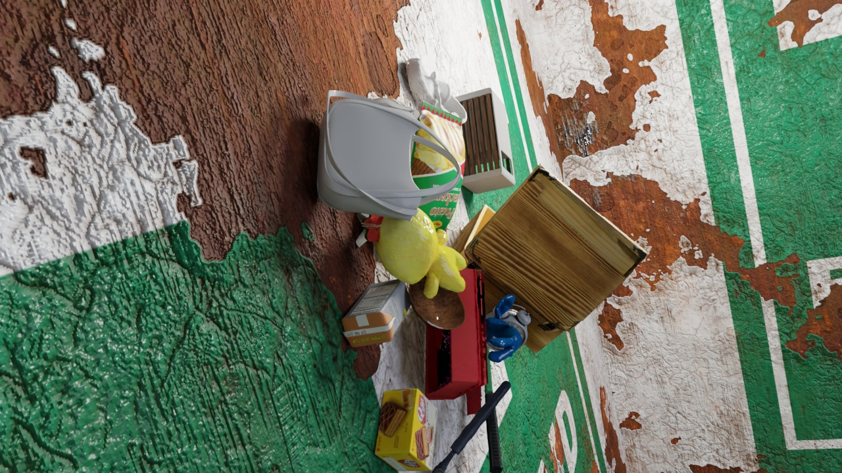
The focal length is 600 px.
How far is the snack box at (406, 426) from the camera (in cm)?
95.3
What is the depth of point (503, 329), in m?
1.071
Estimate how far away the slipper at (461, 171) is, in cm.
134.5
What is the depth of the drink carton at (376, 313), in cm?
92.5
